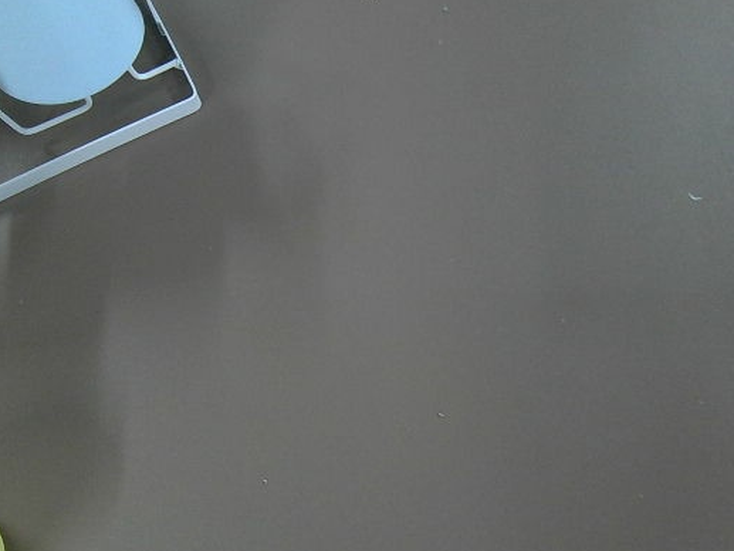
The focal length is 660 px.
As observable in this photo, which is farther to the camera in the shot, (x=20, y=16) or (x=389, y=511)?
(x=389, y=511)

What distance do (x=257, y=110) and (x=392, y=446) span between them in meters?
0.211

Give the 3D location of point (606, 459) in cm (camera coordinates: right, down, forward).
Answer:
(13.0, 10.0, 35.6)

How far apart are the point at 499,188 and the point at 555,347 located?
9.8 cm

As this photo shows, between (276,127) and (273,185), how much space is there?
0.036 meters

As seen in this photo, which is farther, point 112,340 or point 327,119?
point 327,119

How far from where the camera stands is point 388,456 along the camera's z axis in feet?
1.156

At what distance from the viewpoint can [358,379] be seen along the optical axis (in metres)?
0.362

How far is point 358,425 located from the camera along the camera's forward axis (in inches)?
14.00

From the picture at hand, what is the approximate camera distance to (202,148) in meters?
0.390

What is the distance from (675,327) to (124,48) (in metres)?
0.325

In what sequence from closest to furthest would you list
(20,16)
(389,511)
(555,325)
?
(20,16) < (389,511) < (555,325)

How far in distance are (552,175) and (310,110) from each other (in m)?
0.149

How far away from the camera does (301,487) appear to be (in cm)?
34.7

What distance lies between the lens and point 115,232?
37.7 cm

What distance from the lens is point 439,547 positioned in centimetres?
34.2

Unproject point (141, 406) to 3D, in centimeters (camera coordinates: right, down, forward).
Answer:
(-12.2, 7.1, 35.4)

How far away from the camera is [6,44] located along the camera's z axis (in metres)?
0.285

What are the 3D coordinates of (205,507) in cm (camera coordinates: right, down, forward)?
(-8.5, 12.2, 34.2)

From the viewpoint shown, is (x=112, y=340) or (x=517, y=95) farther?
(x=517, y=95)

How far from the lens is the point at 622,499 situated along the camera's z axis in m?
0.352

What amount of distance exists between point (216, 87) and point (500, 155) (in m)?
0.174

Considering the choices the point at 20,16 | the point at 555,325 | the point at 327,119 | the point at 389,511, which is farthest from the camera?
the point at 327,119
